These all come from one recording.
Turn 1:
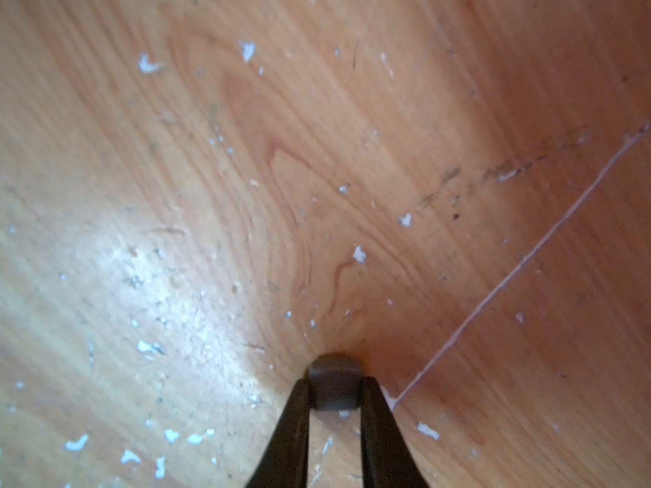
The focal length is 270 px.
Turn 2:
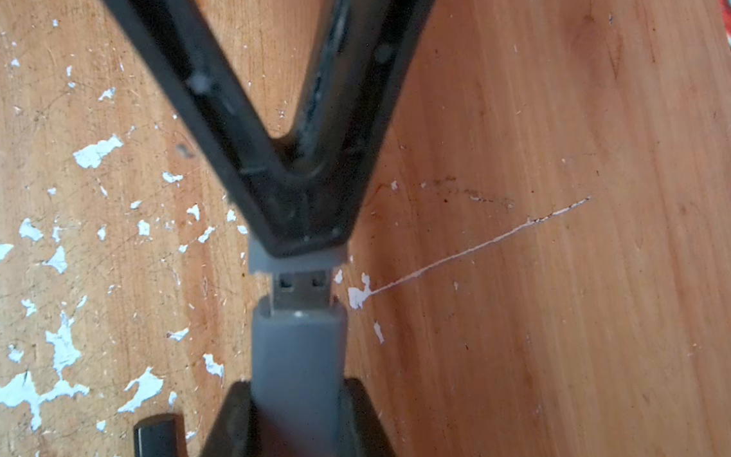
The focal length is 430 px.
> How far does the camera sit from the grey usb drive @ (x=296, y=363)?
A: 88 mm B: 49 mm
A
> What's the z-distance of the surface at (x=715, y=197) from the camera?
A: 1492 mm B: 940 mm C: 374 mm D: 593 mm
C
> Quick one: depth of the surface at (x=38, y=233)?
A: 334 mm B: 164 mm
B
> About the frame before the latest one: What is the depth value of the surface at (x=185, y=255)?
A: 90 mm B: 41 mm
A
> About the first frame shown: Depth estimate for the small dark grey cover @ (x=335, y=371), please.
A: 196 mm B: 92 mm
B
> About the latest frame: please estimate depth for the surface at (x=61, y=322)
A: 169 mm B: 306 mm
A
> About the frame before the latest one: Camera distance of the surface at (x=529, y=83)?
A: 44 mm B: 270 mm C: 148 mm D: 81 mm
D
